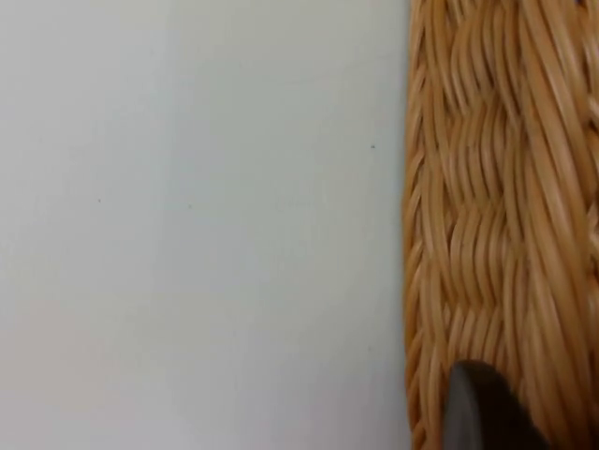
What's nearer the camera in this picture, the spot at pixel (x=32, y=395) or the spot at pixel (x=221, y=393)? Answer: the spot at pixel (x=32, y=395)
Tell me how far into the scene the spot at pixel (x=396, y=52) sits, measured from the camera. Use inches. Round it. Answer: approx. 8 inches
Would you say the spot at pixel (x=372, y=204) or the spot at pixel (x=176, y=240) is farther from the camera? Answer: the spot at pixel (x=372, y=204)
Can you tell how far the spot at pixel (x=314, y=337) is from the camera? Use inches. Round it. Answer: approx. 7 inches
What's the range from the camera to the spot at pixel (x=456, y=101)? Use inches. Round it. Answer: approx. 6 inches
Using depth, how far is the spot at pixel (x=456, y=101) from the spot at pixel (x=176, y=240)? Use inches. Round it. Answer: approx. 3 inches
